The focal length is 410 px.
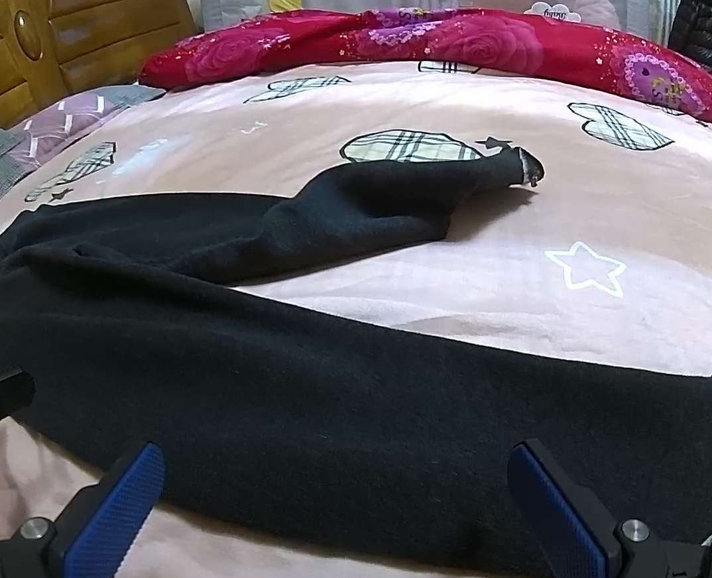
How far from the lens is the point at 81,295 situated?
0.262 m

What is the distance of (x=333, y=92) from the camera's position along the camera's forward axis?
0.692 metres

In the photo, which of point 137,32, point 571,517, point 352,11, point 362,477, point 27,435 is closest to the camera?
point 571,517

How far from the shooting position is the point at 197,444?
0.166m

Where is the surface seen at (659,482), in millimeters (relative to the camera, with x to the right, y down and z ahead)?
(138, 81, 128)

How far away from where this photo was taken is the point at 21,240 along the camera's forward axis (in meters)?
0.369

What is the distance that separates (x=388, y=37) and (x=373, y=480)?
38.59 inches

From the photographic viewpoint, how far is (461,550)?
128 mm

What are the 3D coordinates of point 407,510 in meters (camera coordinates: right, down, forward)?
(0.021, 0.085, 0.141)

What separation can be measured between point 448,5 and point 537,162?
1.552 metres

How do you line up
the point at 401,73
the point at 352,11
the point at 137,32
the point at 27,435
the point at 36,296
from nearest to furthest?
the point at 27,435, the point at 36,296, the point at 401,73, the point at 137,32, the point at 352,11

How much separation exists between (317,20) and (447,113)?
26.23 inches

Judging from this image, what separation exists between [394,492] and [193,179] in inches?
16.88

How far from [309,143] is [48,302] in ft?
1.168

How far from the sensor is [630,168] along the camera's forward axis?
408 millimetres

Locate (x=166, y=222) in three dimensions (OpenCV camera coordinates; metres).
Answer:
(-0.171, -0.064, 0.341)

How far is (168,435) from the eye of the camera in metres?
0.170

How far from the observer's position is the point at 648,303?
0.740ft

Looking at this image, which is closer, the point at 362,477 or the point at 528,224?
the point at 362,477

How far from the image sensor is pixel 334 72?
0.841 metres

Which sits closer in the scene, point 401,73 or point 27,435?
point 27,435

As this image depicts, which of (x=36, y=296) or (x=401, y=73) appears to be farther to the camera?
(x=401, y=73)
